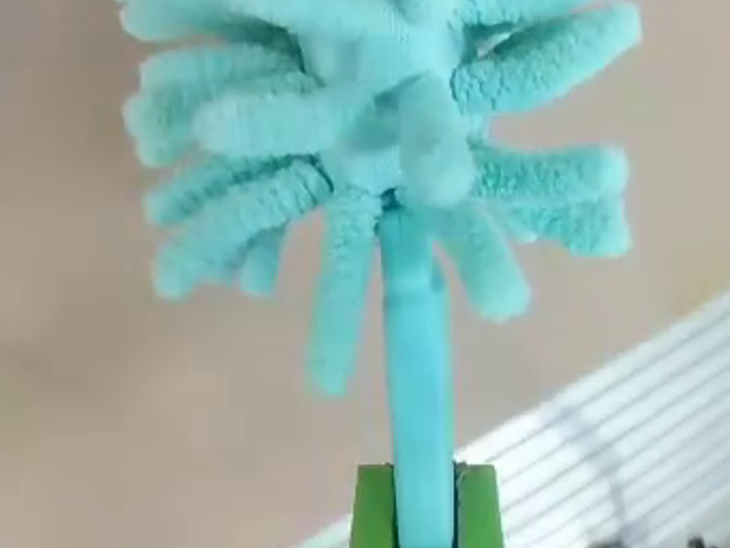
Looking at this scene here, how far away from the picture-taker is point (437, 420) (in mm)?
115

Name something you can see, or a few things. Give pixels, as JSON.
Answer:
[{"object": "teal duster", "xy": [379, 52]}]

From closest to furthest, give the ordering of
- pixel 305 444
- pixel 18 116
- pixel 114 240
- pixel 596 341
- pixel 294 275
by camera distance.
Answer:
pixel 18 116
pixel 114 240
pixel 294 275
pixel 305 444
pixel 596 341

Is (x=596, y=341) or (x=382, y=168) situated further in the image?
(x=596, y=341)

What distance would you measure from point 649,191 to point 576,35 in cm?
24.3

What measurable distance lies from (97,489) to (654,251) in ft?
0.881

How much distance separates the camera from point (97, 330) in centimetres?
26.7

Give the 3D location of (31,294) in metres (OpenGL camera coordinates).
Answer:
(-0.116, -0.006, -0.252)

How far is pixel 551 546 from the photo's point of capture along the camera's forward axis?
0.641m

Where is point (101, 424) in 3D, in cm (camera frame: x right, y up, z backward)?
(-10.2, -5.6, -28.3)

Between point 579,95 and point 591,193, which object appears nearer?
point 591,193

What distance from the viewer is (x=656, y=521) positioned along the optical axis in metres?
0.688

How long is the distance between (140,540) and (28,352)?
0.335 feet

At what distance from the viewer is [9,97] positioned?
0.224m

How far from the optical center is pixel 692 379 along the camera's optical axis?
2.039 ft

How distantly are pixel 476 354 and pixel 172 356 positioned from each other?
0.131 meters

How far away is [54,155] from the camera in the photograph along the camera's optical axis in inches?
9.34

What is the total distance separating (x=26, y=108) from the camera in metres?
0.228
